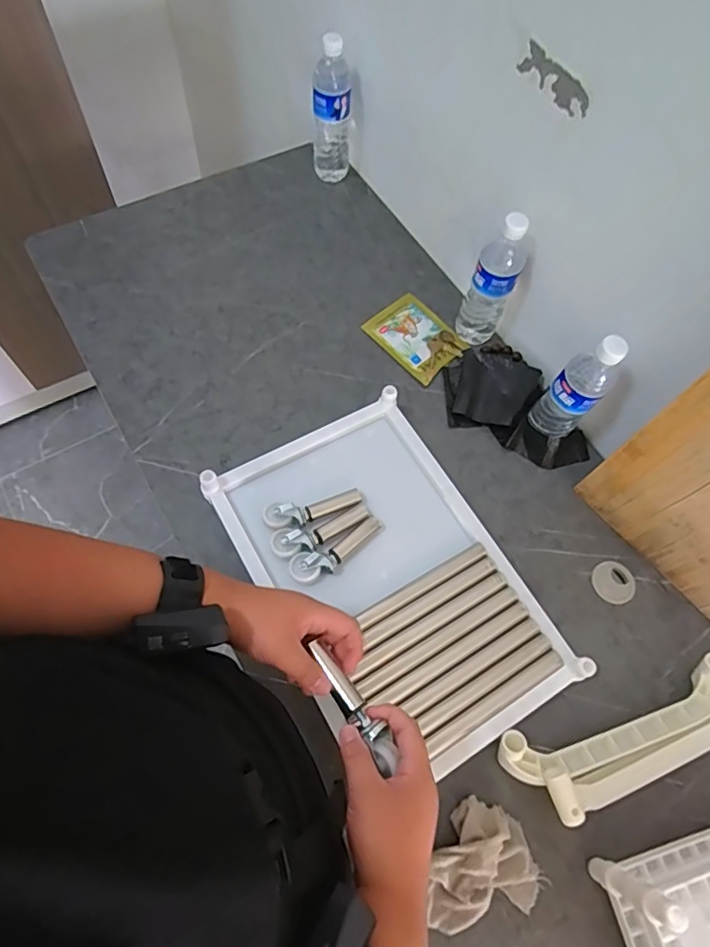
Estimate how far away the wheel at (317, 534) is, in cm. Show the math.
Edges: (271, 548), (370, 514)
Physical size ≈ 13.5 cm
Size in the image = sqrt((370 - 271)^2 + (548 - 514)^2) = 105 px
Focal length ≈ 540 px
Depth = focal length * physical size / size in the image = 540 * 13.5 / 105 = 69.4 cm
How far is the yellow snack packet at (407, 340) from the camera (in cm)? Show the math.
Edges: (383, 309), (446, 366)
Physical size ≈ 14.0 cm
Size in the image = sqrt((446 - 383)^2 + (366 - 309)^2) = 85 px
Depth = focal length * physical size / size in the image = 540 * 14.0 / 85 = 88.9 cm
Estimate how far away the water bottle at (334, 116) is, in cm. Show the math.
Edges: (331, 31), (331, 183)
Physical size ≈ 26.1 cm
Size in the image = 183 - 31 = 152 px
Depth = focal length * physical size / size in the image = 540 * 26.1 / 152 = 92.7 cm
